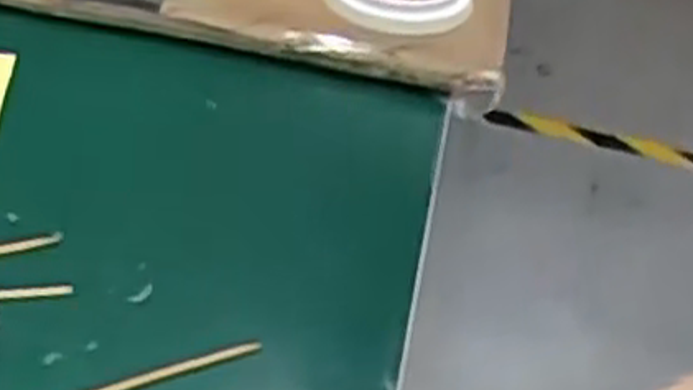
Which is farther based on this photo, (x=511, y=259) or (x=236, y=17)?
(x=511, y=259)

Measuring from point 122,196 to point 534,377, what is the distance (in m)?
1.38

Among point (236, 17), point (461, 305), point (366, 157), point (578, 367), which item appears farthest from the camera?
point (578, 367)

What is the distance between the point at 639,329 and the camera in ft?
6.54

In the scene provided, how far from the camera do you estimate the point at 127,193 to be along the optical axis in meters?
0.63

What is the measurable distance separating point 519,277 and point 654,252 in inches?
10.64

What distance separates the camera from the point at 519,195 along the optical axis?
174.1 cm

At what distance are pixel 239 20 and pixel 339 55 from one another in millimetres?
49

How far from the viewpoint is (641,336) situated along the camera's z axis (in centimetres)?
199.2

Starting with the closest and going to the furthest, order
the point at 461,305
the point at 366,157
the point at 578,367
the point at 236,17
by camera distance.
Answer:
1. the point at 236,17
2. the point at 366,157
3. the point at 461,305
4. the point at 578,367

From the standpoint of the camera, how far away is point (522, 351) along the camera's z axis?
1.88 m

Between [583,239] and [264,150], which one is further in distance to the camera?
[583,239]

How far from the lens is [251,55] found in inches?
21.73

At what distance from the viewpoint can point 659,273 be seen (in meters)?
1.96

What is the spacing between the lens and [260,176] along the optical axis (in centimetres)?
62.8

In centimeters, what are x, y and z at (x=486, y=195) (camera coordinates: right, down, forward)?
(19.7, 0.0, 170.7)

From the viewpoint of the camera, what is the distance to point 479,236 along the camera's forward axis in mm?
1725

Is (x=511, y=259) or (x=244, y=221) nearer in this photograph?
(x=244, y=221)

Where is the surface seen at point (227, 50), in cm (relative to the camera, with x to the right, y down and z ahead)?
(-5.4, -6.7, 55.7)

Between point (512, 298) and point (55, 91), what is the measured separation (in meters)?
1.31

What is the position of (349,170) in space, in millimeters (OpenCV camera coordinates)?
(2, -13, 637)

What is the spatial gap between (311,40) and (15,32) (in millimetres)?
140
